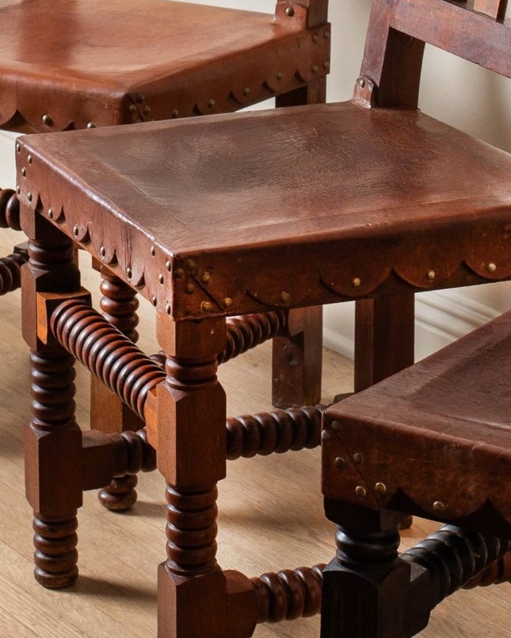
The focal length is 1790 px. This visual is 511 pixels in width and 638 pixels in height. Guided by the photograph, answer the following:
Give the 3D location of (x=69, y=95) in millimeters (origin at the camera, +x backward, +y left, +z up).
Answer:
(-1805, 187, 226)

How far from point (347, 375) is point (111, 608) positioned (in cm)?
65

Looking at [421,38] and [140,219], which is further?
[421,38]

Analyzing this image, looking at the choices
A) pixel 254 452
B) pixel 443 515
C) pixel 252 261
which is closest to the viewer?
pixel 443 515

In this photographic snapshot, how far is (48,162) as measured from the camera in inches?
64.6

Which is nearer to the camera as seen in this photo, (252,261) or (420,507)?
(420,507)

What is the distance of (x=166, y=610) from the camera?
1587 mm

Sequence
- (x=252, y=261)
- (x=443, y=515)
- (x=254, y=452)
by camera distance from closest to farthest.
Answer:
(x=443, y=515)
(x=252, y=261)
(x=254, y=452)

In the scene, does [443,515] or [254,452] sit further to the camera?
[254,452]

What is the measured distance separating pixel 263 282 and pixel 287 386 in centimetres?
83

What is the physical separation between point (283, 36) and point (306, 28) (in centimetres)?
5

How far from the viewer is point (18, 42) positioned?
1.96 m

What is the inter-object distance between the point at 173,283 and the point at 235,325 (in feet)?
1.75

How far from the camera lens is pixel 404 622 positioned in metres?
1.14

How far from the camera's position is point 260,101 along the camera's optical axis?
200cm

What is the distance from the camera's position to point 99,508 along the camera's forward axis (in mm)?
2041

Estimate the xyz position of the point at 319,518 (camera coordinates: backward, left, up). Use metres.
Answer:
(-2.01, -0.07, -0.22)

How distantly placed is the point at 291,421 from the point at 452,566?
0.60m

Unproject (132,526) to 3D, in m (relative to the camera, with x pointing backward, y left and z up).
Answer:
(-1.99, 0.13, -0.23)

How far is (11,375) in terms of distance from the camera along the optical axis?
7.81 ft

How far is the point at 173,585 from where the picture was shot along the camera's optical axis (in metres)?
1.57

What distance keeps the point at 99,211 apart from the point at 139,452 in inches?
14.4

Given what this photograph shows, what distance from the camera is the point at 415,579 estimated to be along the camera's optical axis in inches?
45.5
